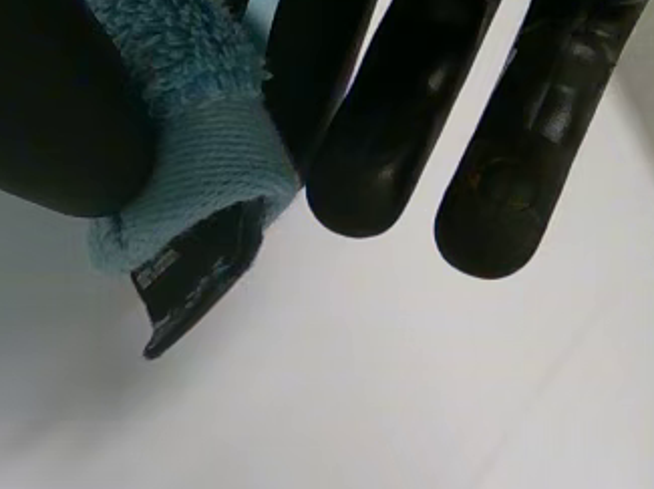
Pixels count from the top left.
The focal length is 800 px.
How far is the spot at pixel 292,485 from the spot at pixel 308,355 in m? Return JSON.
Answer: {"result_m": 0.05}
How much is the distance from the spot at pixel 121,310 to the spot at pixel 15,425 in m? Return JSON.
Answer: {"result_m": 0.05}
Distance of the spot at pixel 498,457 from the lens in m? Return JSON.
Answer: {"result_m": 0.41}
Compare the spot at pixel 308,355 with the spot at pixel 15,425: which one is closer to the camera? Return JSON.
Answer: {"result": "spot at pixel 15,425"}
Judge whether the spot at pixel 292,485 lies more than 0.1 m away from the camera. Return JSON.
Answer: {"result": true}
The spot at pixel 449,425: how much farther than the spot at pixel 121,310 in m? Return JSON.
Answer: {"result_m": 0.12}
